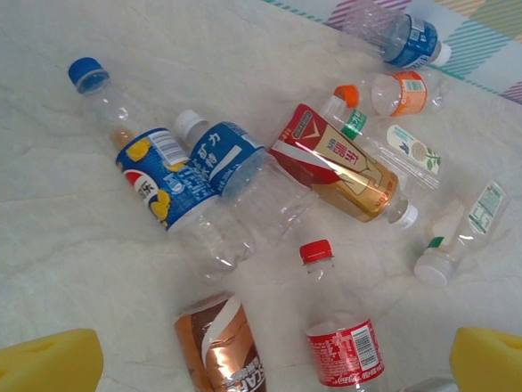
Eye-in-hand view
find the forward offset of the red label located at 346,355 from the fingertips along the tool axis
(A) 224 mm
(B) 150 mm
(B) 150 mm
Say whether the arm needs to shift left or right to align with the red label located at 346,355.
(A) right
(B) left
(A) right
